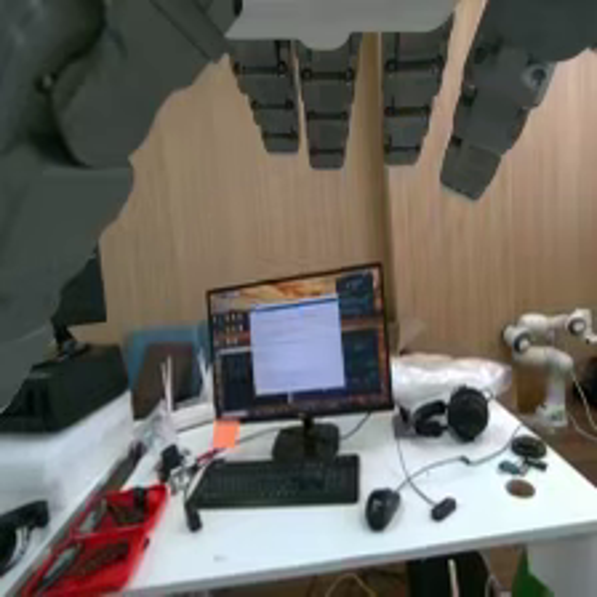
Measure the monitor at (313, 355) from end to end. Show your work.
Physical size ~ 51.7 cm
Endpoints: (214, 364), (386, 350)
Apparent size = sqrt((386 - 214)**2 + (364 - 350)**2) = 173 px
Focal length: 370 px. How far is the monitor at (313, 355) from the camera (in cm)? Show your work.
Distance from the camera = focal length * physical size / apparent size = 370 * 51.7 / 173 = 110.6 cm
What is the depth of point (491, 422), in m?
1.063
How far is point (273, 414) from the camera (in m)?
1.086
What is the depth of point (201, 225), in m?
2.667
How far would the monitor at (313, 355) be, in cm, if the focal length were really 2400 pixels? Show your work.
Distance from the camera = focal length * physical size / apparent size = 2400 * 51.7 / 173 = 717.2 cm
